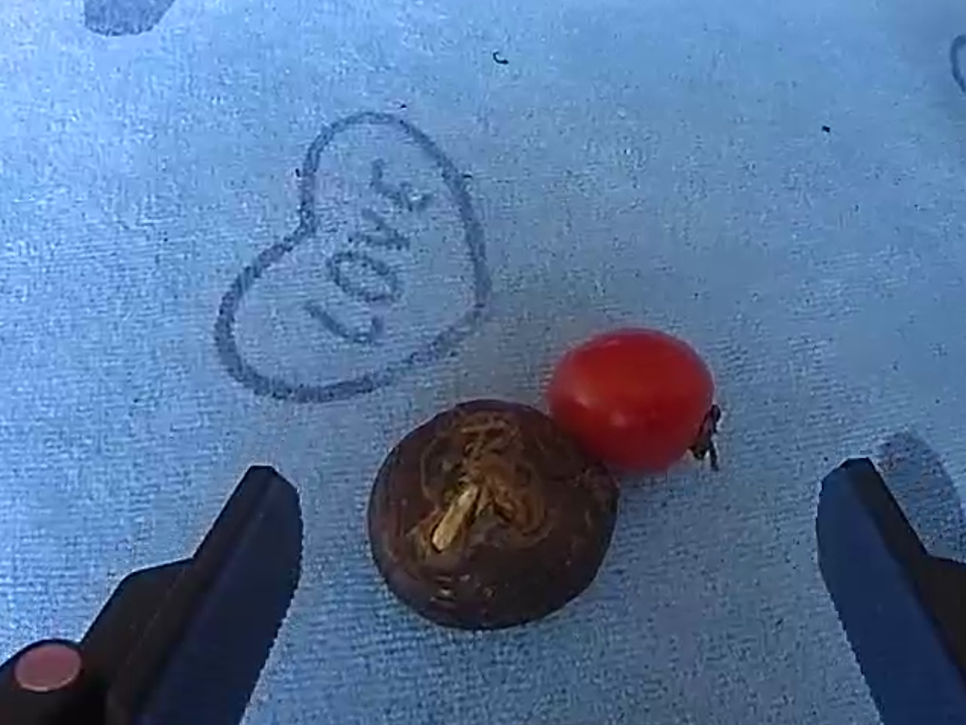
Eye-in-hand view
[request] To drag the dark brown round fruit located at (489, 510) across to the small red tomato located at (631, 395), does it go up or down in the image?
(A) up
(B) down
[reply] A
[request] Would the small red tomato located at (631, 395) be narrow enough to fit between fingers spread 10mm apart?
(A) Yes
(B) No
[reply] B
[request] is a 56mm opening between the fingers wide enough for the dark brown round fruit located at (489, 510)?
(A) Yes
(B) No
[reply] A
